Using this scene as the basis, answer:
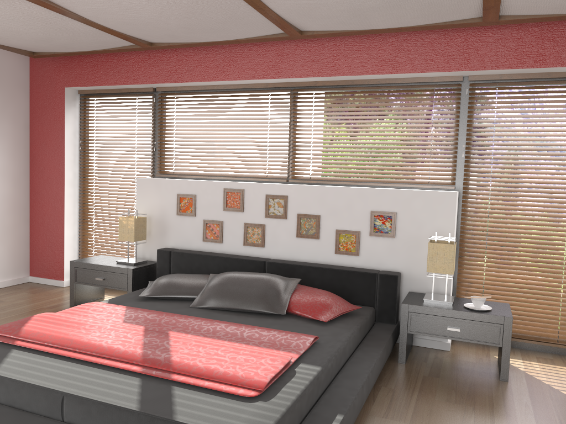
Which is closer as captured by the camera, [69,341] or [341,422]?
[341,422]

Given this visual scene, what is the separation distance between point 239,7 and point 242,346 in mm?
2142

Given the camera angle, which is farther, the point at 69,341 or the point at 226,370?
the point at 69,341

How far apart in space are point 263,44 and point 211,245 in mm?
1820

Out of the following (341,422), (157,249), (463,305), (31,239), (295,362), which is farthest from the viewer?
(31,239)

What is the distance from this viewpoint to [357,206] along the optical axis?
12.8 ft

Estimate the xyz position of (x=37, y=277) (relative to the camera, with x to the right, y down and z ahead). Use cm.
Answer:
(-268, 72, 535)

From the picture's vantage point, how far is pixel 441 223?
3.68 meters

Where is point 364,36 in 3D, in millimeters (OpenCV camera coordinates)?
(651, -1406, 3915)

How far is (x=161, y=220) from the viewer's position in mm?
4613

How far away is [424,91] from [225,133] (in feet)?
5.99

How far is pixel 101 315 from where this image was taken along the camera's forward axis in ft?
10.3

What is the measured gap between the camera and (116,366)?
7.72ft

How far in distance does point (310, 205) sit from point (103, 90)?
8.65 feet

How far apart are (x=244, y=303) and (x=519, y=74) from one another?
2.64 m

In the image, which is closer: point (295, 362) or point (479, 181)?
point (295, 362)

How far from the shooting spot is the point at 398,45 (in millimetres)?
3822

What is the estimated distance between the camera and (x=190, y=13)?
3270 mm

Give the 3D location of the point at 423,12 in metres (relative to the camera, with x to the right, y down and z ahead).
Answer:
(0.89, -1.27, 3.12)

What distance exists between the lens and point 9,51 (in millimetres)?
5021

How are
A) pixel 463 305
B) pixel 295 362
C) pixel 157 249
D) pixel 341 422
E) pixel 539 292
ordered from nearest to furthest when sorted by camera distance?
1. pixel 341 422
2. pixel 295 362
3. pixel 463 305
4. pixel 539 292
5. pixel 157 249

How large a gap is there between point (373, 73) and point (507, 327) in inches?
83.4

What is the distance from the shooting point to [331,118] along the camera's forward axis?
422 cm
